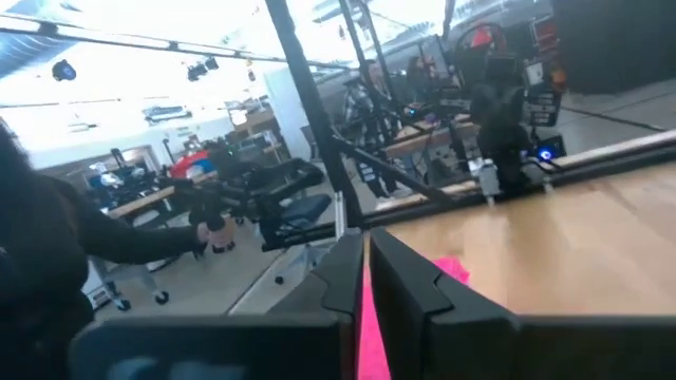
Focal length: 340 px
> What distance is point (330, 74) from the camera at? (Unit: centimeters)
398.1 cm
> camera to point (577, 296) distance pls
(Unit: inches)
14.6 in
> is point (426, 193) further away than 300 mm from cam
yes
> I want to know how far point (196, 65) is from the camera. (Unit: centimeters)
462.2 cm
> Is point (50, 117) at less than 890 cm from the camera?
yes
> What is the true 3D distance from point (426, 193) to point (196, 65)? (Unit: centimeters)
472.1 cm
